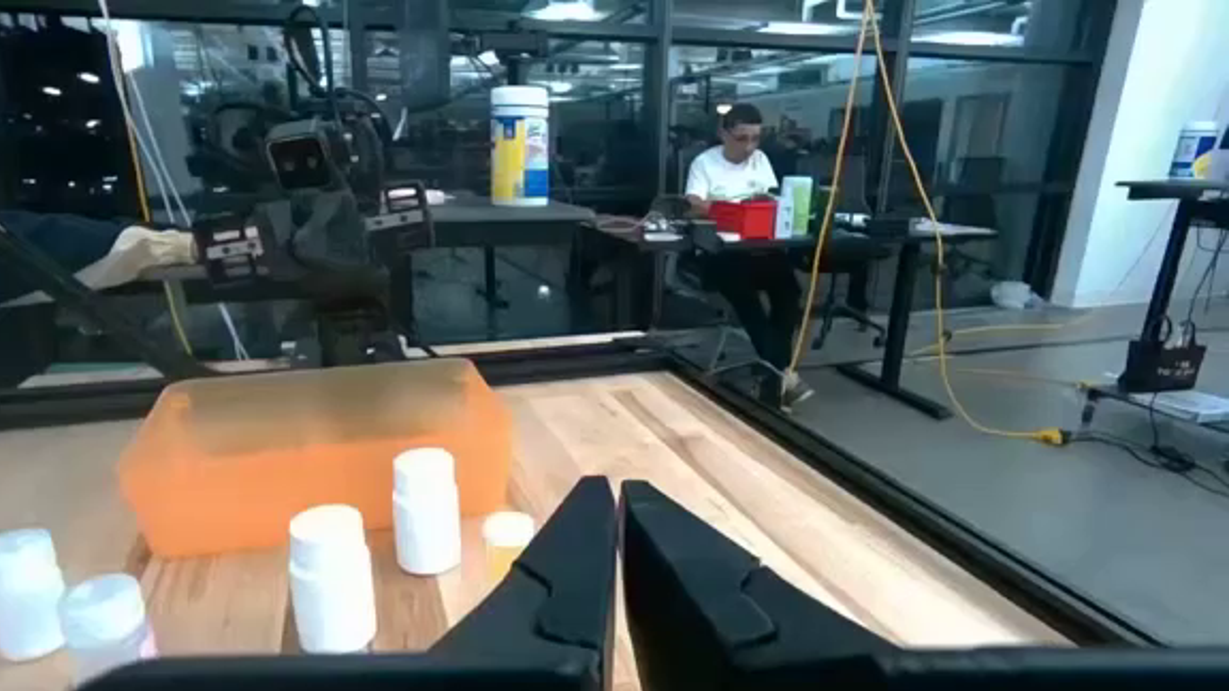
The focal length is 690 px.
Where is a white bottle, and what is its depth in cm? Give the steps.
Position in the image: (18, 572)
Opposite edges: (6, 531), (41, 654)
Size in pixels = sqrt((41 - 6)**2 + (654 - 531)**2) = 128 px
Actual size ~ 6.7 cm
Depth = focal length * actual size / size in pixels = 690 * 6.7 / 128 = 36.1 cm
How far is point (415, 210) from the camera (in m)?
0.55
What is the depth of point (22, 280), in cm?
65.7
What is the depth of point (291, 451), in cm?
44.0
